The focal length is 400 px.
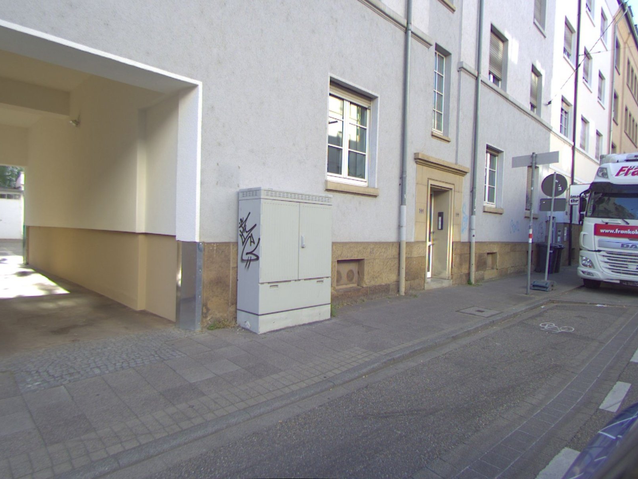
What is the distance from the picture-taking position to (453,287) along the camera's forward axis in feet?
31.8

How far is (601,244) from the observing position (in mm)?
11112

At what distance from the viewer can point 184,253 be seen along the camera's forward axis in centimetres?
507

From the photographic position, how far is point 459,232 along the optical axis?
10481 millimetres

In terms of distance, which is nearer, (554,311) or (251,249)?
(251,249)

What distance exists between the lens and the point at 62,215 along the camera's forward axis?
29.5 feet

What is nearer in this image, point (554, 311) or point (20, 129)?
point (554, 311)

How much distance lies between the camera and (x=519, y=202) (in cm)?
1370

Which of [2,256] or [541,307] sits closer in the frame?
[541,307]

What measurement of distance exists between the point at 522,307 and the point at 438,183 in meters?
3.33

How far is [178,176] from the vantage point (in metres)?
5.16

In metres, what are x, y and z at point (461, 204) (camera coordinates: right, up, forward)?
(3.72, 0.88, 10.58)

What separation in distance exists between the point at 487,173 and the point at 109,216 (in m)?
9.99

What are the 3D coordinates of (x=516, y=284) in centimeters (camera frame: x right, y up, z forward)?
(526, -115, 1096)

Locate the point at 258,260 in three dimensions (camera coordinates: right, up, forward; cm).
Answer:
(-79, -26, 511)

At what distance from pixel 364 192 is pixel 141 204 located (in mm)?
3926

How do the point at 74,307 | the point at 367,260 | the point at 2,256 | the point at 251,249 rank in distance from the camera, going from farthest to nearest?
the point at 2,256 → the point at 367,260 → the point at 74,307 → the point at 251,249

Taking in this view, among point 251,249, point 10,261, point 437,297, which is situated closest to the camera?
point 251,249

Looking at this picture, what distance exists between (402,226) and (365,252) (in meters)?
1.31

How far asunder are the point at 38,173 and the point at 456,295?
1153 cm

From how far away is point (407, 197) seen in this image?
28.1 ft

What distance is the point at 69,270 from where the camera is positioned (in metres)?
8.86

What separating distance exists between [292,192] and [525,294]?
6425 mm
